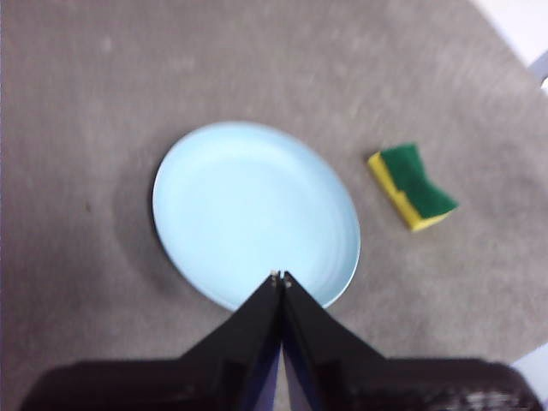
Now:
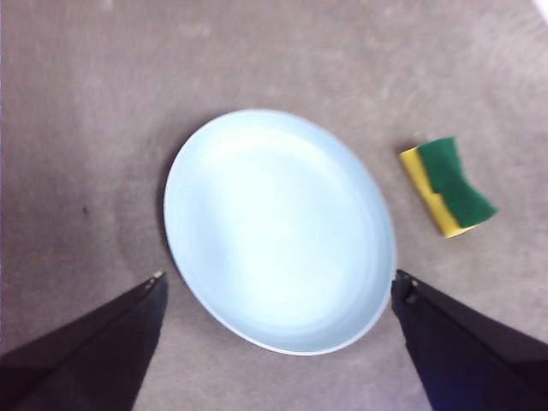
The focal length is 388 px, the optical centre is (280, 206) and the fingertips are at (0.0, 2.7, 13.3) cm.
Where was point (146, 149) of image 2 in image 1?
[139, 157]
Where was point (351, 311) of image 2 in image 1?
[321, 288]
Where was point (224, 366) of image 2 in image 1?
[207, 332]
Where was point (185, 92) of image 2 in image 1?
[173, 113]
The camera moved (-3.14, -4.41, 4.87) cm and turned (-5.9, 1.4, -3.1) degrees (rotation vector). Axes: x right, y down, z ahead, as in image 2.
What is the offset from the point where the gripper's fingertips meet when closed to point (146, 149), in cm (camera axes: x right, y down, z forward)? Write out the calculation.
Match in image 1: (139, 157)
Lens distortion: small
With the camera's turn undone = (139, 157) rotated by (5.9, -1.4, 3.1) degrees = (129, 107)
Disparity in y = 107 − 149 = -42 px
Pixels from centre = 107 − 206 = -99 px
Depth = (focal length × move down − pixels from centre × move ahead) ÷ disparity = (388 × (-4.41) − (-99) × 4.87) ÷ (-42) = (-1711.08 − (-482.13)) ÷ (-42) = -1228.95 ÷ (-42) = 29.3 cm
Right of the camera = (x − centre x) × depth ÷ focal length = (146 − 280) × 29.3 ÷ 388 = -10.1 cm
Down from the camera = (y − centre y) × depth ÷ focal length = (149 − 206) × 29.3 ÷ 388 = -4.3 cm
From the fingertips = (right, down, depth) − fingertips = (-10.1, -4.3, 29.3) − (0.0, 2.7, 13.3) = (-10.1, -7.0, 16.0) cm
Would the fingertips close on that exact spot? no
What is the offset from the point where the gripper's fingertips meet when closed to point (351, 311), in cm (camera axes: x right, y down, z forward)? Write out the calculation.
Match in image 1: (321, 288)
Lens distortion: small
With the camera's turn undone = (321, 288) rotated by (5.9, -1.4, 3.1) degrees = (308, 249)
Disparity in y = 249 − 311 = -62 px
Pixels from centre = 249 − 206 = 43 px
Depth = (focal length × move down − pixels from centre × move ahead) ÷ disparity = (388 × (-4.41) − 43 × 4.87) ÷ (-62) = (-1711.08 − 209.41) ÷ (-62) = -1920.49 ÷ (-62) = 31.0 cm
Right of the camera = (x − centre x) × depth ÷ focal length = (351 − 280) × 31.0 ÷ 388 = 5.7 cm
Down from the camera = (y − centre y) × depth ÷ focal length = (311 − 206) × 31.0 ÷ 388 = 8.4 cm
From the fingertips = (right, down, depth) − fingertips = (5.7, 8.4, 31.0) − (0.0, 2.7, 13.3) = (5.7, 5.7, 17.7) cm
Would the fingertips close on that exact spot? no
